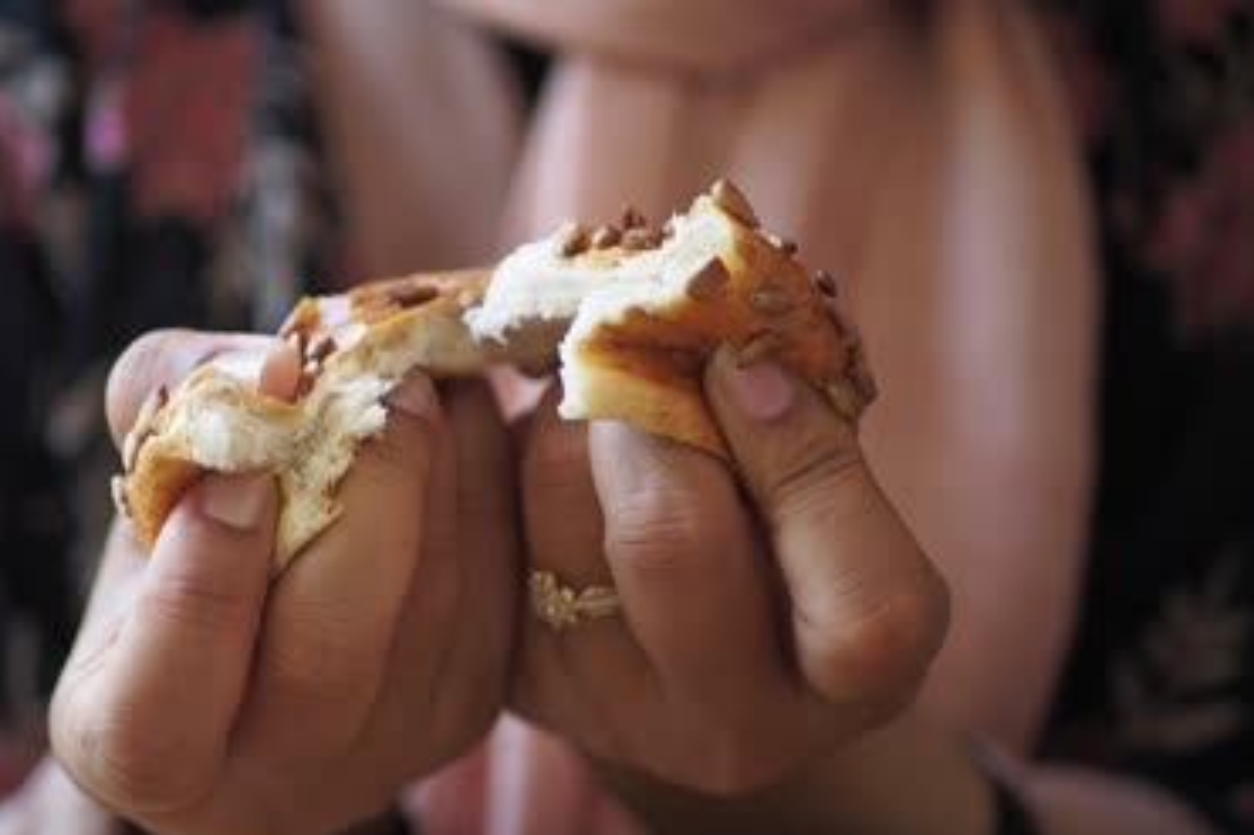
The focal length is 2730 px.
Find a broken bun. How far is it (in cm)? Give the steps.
Pixel: (505, 319)
Endpoints: (126, 447), (829, 278)
Size in the image = sqrt((829 - 126)**2 + (447 - 278)**2) = 723 px
Real size ~ 12.5 cm
Depth = focal length * real size / size in the image = 2730 * 12.5 / 723 = 47.2 cm
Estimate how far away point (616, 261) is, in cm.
47.4
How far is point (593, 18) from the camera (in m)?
0.725
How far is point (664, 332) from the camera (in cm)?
46.5
